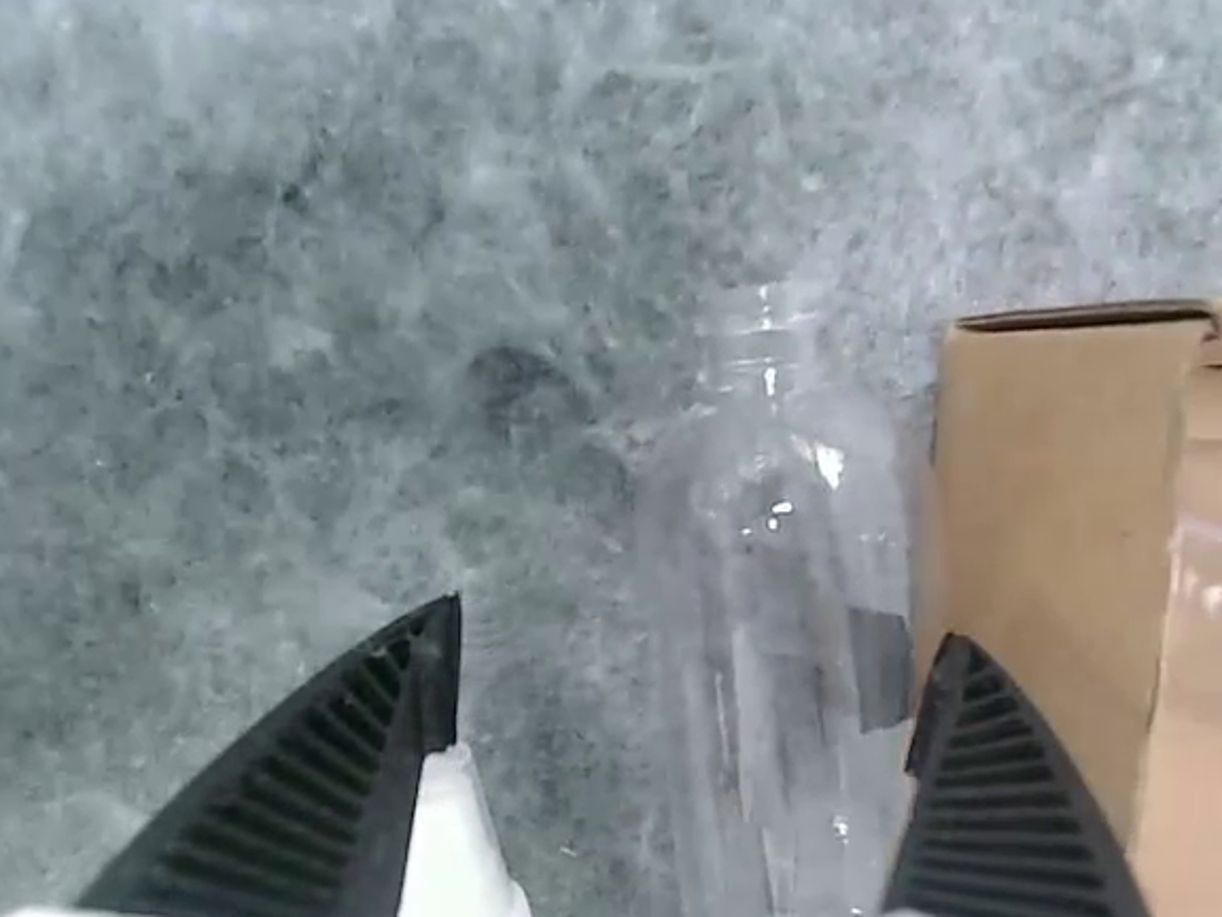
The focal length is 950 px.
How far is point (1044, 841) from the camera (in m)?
0.089
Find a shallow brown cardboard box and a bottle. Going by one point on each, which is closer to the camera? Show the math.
Shallow brown cardboard box: at (1074, 531), depth ≈ 13.1 cm
Bottle: at (771, 521), depth ≈ 15.6 cm
Depths: 13.1 < 15.6
Closer to the camera: shallow brown cardboard box
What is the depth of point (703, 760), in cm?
16.0
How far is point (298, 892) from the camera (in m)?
0.085
